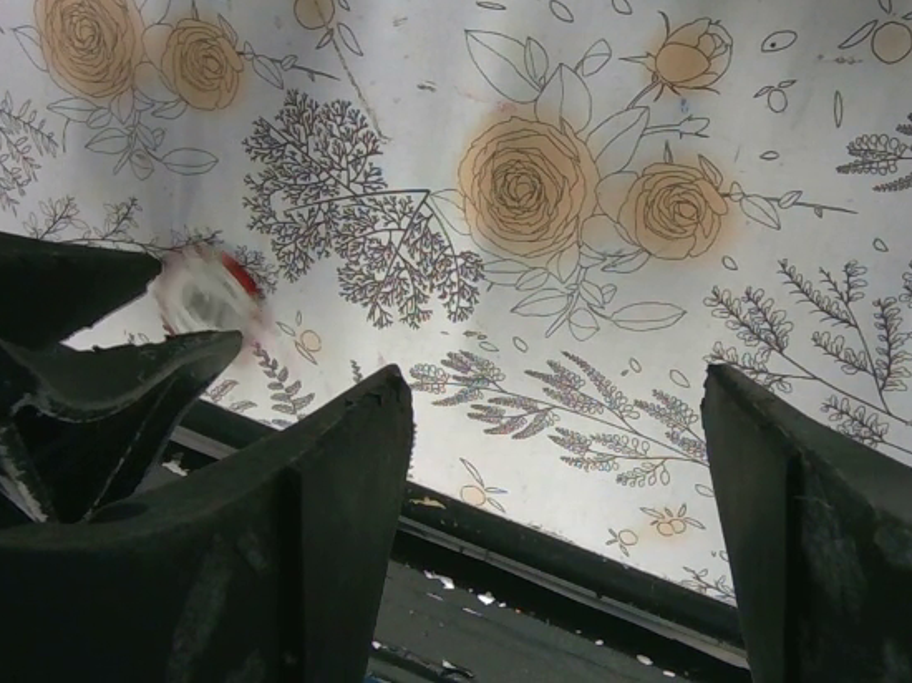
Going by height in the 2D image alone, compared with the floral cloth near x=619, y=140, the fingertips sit lower.
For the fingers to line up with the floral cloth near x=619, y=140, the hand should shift 0.6 in to the right.
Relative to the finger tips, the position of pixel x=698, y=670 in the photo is lower.
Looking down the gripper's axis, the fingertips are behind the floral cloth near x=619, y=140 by 2.8 in.
